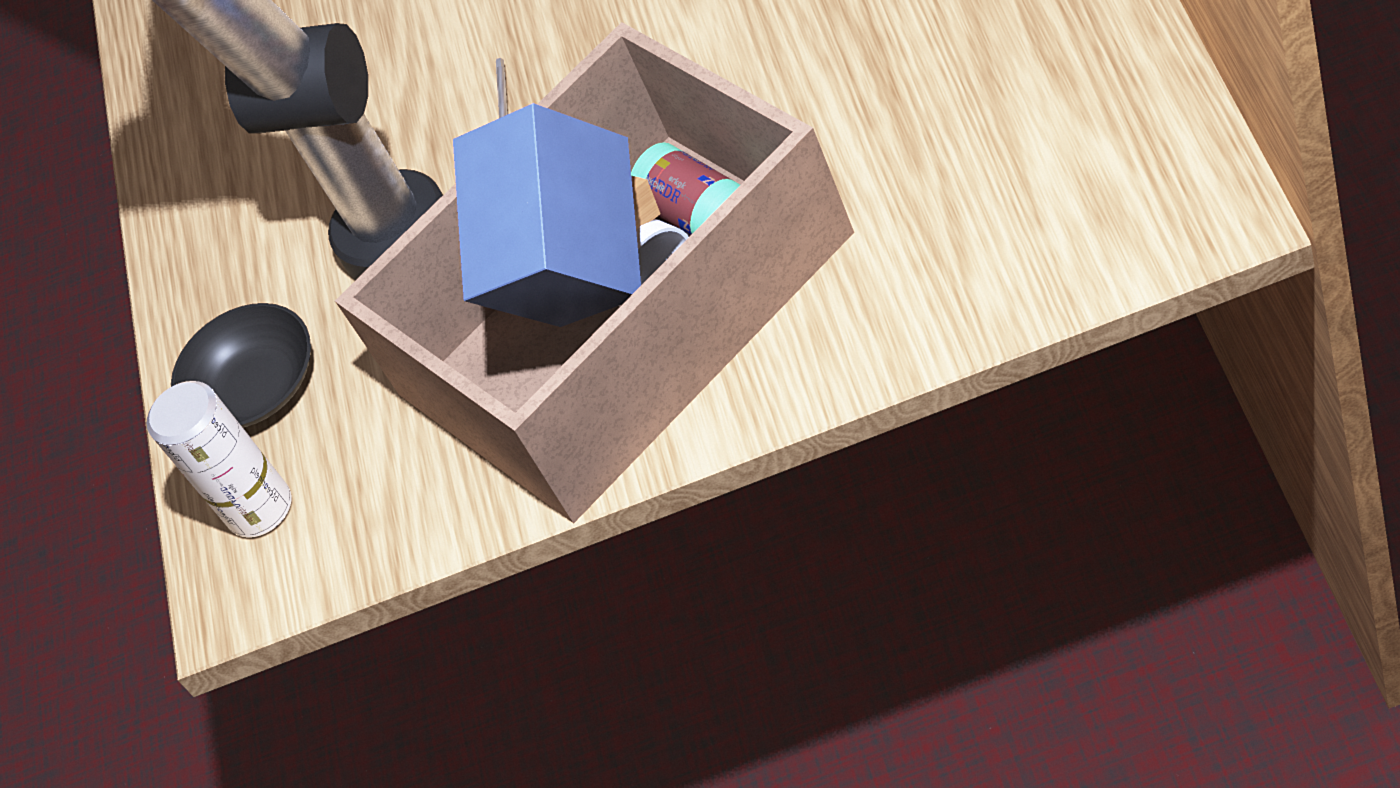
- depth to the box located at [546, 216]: 5.5ft.
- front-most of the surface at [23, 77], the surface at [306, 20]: The surface at [306, 20].
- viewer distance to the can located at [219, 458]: 5.7ft.
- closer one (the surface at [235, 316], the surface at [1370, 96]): The surface at [235, 316].
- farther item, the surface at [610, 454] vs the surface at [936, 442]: The surface at [936, 442].
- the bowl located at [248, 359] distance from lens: 6.3ft.
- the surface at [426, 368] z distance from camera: 5.6ft.
